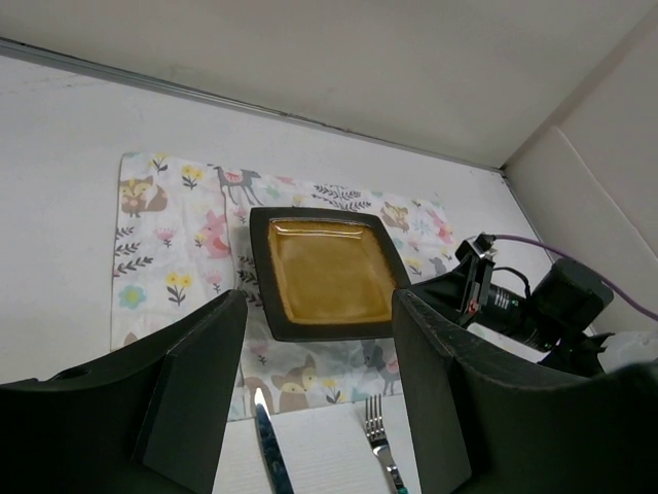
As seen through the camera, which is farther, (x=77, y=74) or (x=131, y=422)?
(x=77, y=74)

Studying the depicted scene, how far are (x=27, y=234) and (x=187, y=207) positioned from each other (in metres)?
0.17

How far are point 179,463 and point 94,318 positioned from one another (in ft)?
1.20

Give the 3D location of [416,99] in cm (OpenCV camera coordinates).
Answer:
(16.9, -30.5, 79.8)

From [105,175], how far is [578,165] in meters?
0.92

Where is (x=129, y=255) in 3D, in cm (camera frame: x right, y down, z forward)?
(-22.5, 0.3, 44.4)

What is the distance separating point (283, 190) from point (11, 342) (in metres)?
0.38

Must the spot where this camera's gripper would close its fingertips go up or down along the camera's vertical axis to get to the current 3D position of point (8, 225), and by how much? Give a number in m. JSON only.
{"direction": "up", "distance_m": 0.044}

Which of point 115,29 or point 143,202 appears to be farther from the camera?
point 115,29

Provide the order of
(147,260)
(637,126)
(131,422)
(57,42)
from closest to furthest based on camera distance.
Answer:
(131,422) < (147,260) < (57,42) < (637,126)

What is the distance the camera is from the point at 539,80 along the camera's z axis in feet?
2.72

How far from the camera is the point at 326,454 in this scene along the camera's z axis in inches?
16.40

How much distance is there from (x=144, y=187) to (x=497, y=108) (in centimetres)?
73.6

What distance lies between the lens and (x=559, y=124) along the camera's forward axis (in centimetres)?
92.8

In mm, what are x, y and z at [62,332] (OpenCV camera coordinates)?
(-252, 75, 372)

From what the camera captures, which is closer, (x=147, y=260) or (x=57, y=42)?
(x=147, y=260)

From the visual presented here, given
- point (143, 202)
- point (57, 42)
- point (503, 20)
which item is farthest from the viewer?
point (503, 20)

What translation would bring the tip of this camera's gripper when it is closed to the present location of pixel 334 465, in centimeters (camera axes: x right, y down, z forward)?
(0.9, 20.4, 26.5)

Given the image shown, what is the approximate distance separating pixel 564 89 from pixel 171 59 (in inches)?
31.48

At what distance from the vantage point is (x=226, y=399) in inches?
4.85

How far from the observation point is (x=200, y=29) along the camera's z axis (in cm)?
59.2

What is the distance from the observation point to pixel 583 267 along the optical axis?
0.48m

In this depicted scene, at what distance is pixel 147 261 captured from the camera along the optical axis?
449mm

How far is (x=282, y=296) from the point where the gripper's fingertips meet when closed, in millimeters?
331

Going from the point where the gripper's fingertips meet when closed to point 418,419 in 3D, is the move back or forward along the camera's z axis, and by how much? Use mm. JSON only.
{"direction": "back", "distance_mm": 45}

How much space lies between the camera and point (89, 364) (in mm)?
80

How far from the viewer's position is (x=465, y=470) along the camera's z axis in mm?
71
